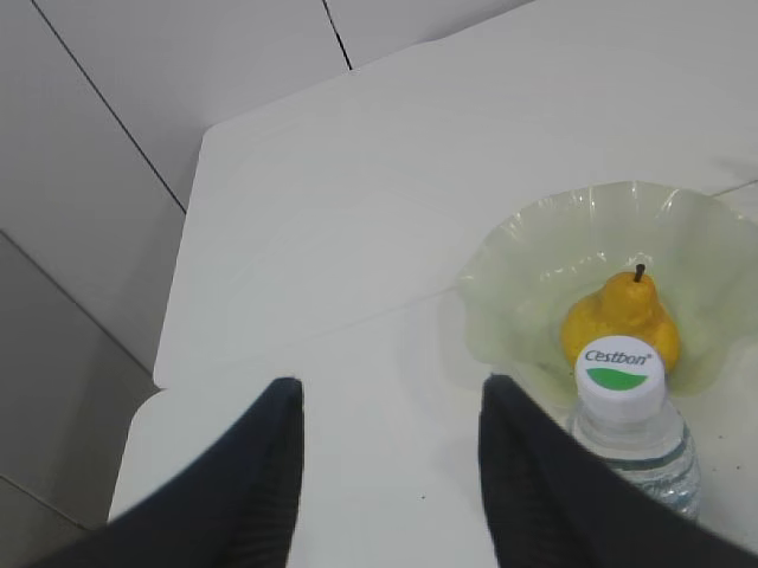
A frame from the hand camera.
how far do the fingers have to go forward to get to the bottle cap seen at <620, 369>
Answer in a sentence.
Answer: The gripper's remaining advance to be level with the bottle cap seen at <620, 369> is 0.095 m.
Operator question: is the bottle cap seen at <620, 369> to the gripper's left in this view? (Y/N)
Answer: N.
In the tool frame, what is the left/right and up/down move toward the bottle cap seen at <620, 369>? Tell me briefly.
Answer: It's 0.089 m right and 0.045 m down.
